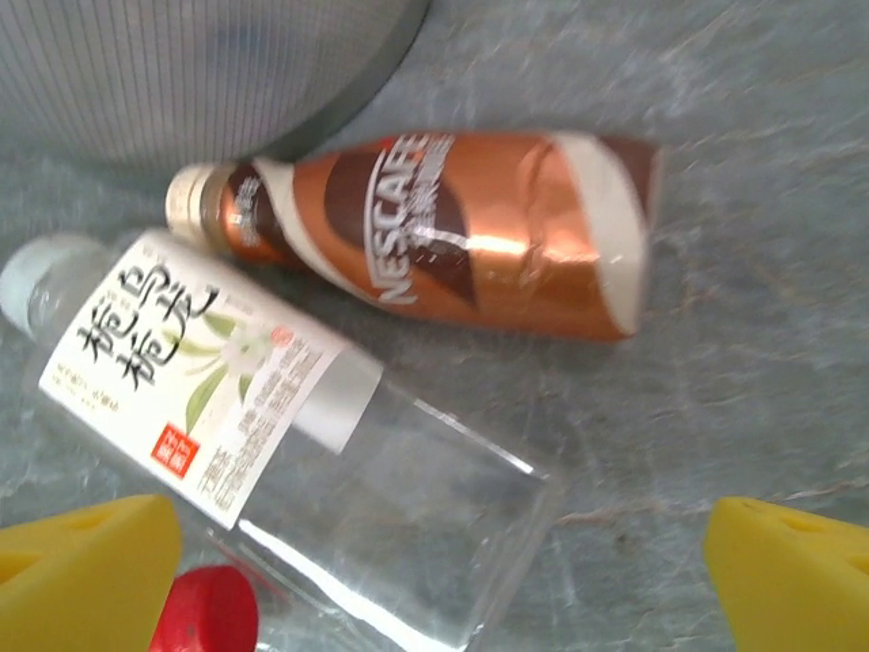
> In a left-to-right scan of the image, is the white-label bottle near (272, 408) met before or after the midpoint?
Before.
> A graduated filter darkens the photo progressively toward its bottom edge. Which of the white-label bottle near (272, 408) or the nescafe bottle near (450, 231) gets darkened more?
The white-label bottle.
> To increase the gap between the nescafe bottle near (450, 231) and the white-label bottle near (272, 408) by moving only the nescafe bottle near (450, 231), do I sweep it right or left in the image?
Right.
